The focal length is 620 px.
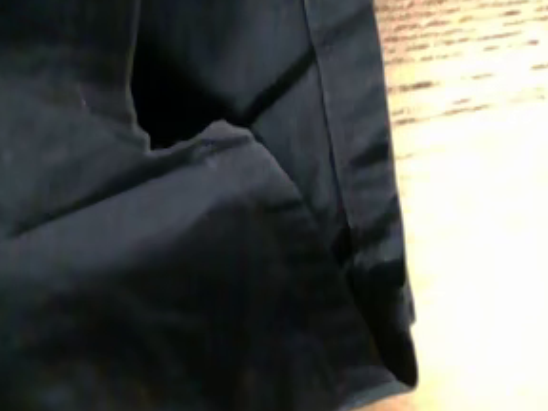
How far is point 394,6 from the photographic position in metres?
0.14

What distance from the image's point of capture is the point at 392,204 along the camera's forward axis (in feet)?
0.57

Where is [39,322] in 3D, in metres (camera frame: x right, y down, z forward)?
(-0.075, 0.037, 0.189)

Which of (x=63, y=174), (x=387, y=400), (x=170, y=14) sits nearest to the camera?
(x=170, y=14)

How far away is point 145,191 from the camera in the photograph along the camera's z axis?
0.16 metres

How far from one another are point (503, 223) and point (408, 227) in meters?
0.03

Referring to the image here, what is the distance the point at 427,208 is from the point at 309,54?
63 millimetres

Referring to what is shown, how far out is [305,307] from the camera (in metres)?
0.19

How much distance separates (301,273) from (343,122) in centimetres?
4.9

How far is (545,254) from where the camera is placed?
0.20 m

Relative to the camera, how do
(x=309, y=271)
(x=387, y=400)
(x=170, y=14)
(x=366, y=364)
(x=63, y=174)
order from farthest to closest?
(x=387, y=400) > (x=366, y=364) > (x=309, y=271) > (x=63, y=174) > (x=170, y=14)

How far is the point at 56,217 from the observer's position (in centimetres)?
16.3

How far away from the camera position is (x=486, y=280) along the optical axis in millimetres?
204

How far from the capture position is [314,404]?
8.75 inches

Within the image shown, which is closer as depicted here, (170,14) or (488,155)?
(170,14)

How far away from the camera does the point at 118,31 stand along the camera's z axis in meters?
0.13

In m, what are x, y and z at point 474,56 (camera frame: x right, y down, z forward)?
(0.046, -0.034, 0.149)

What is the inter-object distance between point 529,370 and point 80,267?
0.559 feet

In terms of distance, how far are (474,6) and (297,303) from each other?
9.6 cm

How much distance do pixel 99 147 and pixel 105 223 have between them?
0.083 feet

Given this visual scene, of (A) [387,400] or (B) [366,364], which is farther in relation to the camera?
(A) [387,400]

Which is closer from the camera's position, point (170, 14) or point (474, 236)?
point (170, 14)

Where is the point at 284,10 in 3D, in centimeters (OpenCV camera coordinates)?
(0.2, -4.1, 13.4)
